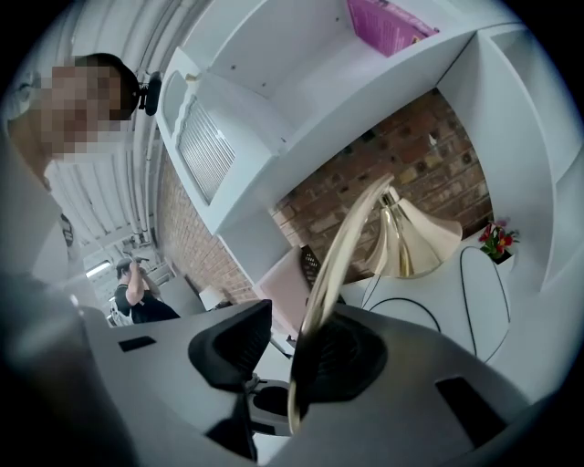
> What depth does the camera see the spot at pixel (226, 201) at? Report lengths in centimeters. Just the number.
27.6
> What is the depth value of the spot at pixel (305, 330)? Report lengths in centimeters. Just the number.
7.6
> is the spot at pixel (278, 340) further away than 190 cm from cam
No
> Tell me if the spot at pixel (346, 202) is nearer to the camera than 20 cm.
No
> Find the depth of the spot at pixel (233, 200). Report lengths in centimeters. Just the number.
26.4
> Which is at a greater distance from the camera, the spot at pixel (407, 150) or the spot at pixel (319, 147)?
spot at pixel (407, 150)
